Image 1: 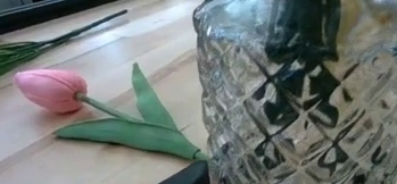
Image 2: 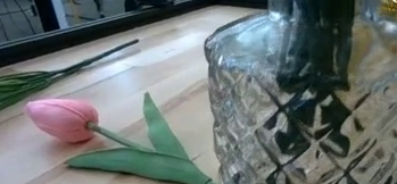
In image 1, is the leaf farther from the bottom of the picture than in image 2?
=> yes
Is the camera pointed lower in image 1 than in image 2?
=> yes
